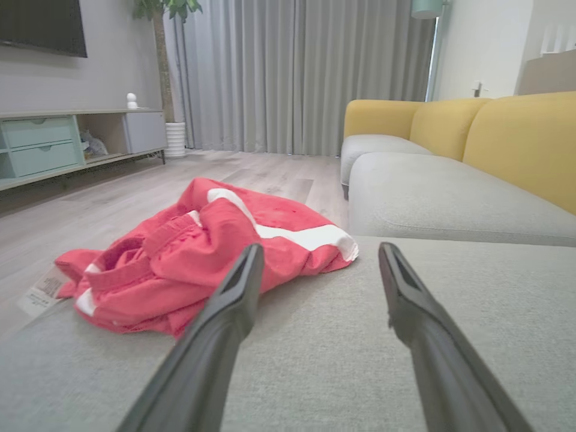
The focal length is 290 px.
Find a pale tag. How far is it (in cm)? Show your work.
Location: (42, 291)
Endpoints: (35, 283), (54, 304)
Size in pixels = √((54 − 35)² + (304 − 283)²) = 28 px
True size ≈ 2.9 cm
Depth = focal length × true size / size in pixels = 290 × 2.9 / 28 = 30.0 cm
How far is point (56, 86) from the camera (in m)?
1.954
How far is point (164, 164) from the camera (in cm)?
275.8
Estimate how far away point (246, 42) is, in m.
3.273
